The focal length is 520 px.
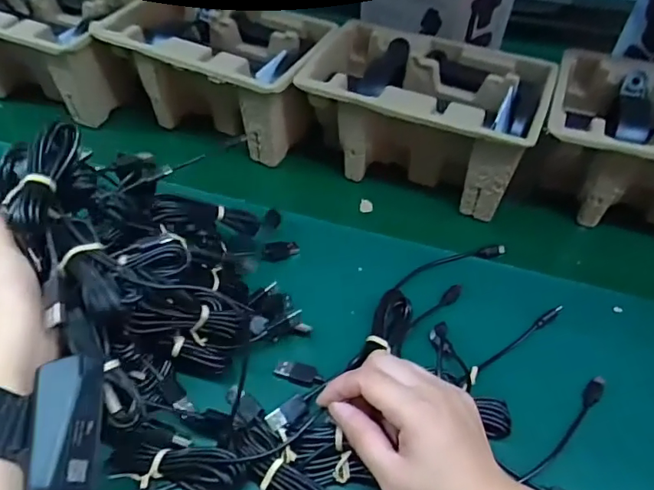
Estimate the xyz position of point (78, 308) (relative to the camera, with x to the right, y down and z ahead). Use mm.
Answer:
(-154, 40, 323)

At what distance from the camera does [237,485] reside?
1.099ft

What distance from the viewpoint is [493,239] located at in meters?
0.537

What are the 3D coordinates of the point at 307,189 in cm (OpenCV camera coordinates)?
(-2.3, -6.6, 61.7)

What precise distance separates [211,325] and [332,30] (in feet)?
1.140

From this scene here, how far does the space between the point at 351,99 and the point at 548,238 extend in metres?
0.242

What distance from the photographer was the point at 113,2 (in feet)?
1.964

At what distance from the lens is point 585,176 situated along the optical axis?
0.481 m

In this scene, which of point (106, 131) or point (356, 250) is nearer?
point (356, 250)

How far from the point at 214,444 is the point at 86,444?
9.7 centimetres

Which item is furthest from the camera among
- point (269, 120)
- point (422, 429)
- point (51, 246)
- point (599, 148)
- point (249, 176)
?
point (249, 176)

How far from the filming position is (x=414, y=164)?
1.759 feet

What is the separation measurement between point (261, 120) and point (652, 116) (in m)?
0.366

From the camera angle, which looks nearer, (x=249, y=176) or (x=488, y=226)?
(x=488, y=226)

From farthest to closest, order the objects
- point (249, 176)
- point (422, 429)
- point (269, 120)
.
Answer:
point (249, 176) > point (269, 120) > point (422, 429)

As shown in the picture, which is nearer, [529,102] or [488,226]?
[529,102]

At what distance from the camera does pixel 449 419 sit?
0.296m

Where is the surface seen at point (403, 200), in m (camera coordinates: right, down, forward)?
(0.085, -0.049, 0.583)

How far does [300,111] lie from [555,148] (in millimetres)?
257

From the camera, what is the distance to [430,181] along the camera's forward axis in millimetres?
551

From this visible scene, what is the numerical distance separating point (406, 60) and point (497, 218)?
0.608 feet

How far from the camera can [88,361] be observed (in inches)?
11.24

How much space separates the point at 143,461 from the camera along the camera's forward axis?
1.095 ft
